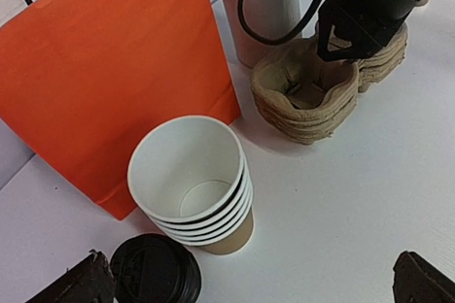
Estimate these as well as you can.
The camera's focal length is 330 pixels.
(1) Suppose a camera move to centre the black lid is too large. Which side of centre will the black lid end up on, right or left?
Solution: Right.
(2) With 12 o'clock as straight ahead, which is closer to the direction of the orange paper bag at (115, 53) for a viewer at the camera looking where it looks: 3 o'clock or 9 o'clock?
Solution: 9 o'clock.
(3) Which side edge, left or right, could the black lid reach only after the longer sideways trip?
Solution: Right.
